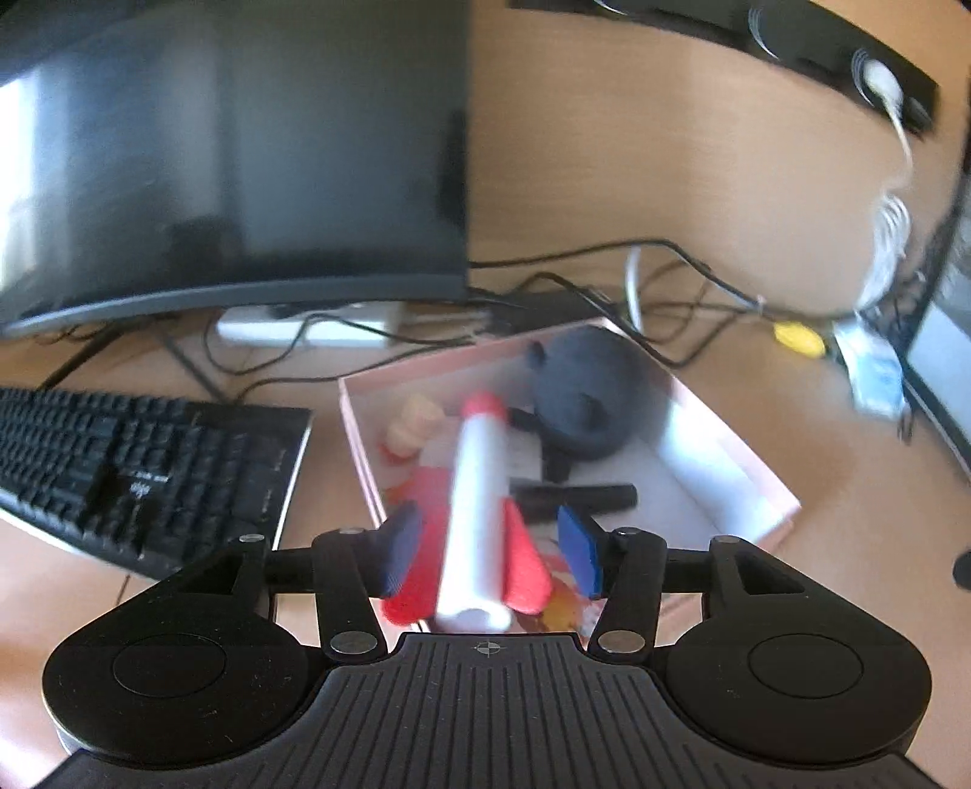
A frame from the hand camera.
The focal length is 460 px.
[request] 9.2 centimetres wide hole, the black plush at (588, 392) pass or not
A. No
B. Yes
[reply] B
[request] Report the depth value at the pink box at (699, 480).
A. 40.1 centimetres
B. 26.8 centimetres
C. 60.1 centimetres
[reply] B
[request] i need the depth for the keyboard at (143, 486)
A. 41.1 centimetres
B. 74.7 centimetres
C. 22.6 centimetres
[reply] C
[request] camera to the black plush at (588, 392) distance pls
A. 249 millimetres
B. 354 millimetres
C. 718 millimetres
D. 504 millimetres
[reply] A
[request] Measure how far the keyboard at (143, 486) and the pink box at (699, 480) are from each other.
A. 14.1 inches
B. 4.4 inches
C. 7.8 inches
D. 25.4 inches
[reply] A
